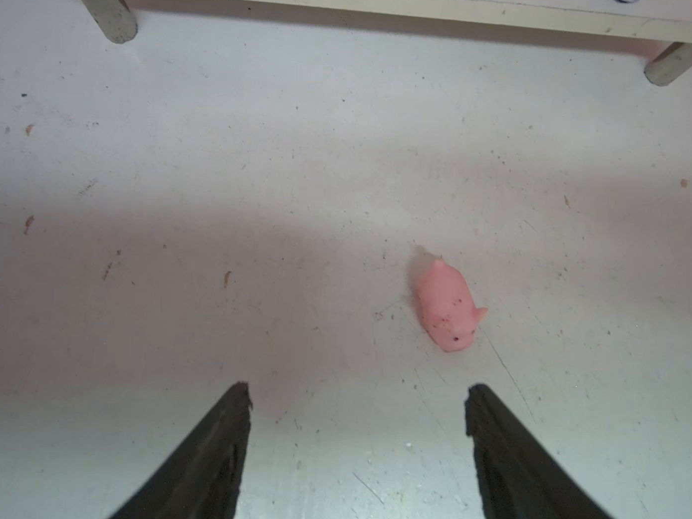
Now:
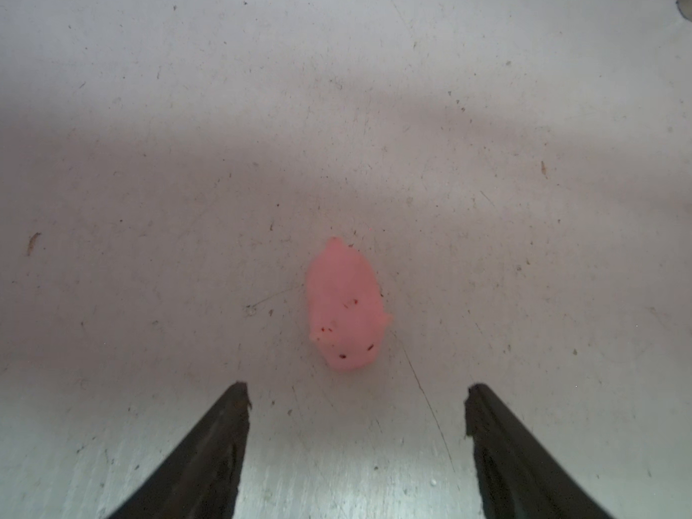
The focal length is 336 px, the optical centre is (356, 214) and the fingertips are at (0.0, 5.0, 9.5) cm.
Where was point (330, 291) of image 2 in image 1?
[442, 293]
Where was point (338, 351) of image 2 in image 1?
[453, 335]
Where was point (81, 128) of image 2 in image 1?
[247, 196]
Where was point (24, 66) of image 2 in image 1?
[204, 156]
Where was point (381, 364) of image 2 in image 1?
[474, 348]
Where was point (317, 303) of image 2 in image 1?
[434, 302]
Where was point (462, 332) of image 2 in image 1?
[526, 322]
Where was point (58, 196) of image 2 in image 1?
[238, 245]
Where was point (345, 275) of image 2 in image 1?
[450, 282]
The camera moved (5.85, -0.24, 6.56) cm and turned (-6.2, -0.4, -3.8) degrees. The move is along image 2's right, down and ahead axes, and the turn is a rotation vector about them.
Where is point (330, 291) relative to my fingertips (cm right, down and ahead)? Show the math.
In image 1: (442, 293)
Lens distortion: small
With the camera's turn undone = (442, 293) rotated by (6.2, 0.4, 3.8) degrees = (439, 261)
Shift in x = 439 - 330 = 109 px
Pixels from centre = 439 - 356 = 83 px
Depth = (focal length × move right - pixels from centre × move ahead) / shift = (336 × 5.85 - 83 × 6.56) / 109 = (1965.6 - 544.48) / 109 = 1421.12 / 109 = 13.0 cm
Right of the camera ≈ -1.0 cm
Down from the camera ≈ 2.8 cm
Offset = (right, down, depth) - fingertips = (-1.0, 2.8, 13.0) - (0.0, 5.0, 9.5) = (-1.0, -2.2, 3.5) cm
Would the fingertips close on that exact spot? no
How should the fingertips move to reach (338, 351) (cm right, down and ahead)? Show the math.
In image 1: (453, 335)
Lens distortion: small
With the camera's turn undone = (453, 335) rotated by (6.2, 0.4, 3.8) degrees = (445, 301)
Shift in x = 445 - 338 = 107 px
Pixels from centre = 445 - 356 = 89 px
Depth = (focal length × move right - pixels from centre × move ahead) / shift = (336 × 5.85 - 89 × 6.56) / 107 = (1965.6 - 583.84) / 107 = 1381.76 / 107 = 12.9 cm
Right of the camera ≈ -0.7 cm
Down from the camera ≈ 5.0 cm
Offset = (right, down, depth) - fingertips = (-0.7, 5.0, 12.9) - (0.0, 5.0, 9.5) = (-0.7, 0.0, 3.4) cm
Would the fingertips close on that exact spot? no
